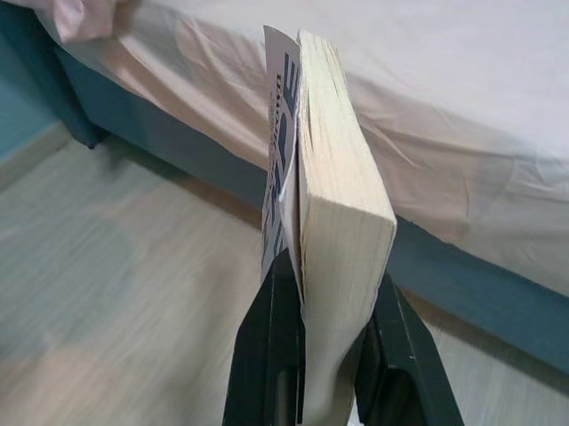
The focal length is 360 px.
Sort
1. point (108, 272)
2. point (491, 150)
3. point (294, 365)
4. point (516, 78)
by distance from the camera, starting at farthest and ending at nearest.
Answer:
point (108, 272) → point (516, 78) → point (491, 150) → point (294, 365)

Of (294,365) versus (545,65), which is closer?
(294,365)

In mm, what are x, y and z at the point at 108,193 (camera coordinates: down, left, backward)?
(-39, 441, -884)

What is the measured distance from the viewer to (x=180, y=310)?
2.398ft

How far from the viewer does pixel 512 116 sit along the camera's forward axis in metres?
0.393

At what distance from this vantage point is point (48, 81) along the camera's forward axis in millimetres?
781

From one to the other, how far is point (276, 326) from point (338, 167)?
35 millimetres

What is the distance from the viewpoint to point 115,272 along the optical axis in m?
0.778

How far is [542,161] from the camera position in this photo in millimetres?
368

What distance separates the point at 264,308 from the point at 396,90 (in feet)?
1.303

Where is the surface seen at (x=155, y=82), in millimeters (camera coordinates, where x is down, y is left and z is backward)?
(-200, 207, -563)

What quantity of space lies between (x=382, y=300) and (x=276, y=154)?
128mm

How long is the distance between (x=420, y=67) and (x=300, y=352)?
0.463 meters

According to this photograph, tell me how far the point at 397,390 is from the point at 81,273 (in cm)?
85.3

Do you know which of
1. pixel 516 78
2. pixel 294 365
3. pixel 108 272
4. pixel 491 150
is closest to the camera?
pixel 294 365

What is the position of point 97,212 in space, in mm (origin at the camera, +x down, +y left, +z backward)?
(7, 452, -856)

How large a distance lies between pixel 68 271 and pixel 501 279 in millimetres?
822

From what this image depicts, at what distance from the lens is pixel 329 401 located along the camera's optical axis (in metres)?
0.082

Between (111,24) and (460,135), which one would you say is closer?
(460,135)

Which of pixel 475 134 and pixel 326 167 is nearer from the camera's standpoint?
pixel 326 167

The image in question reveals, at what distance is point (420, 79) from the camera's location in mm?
427

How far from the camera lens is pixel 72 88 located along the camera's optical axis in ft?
2.623

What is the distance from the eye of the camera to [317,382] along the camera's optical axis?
79mm
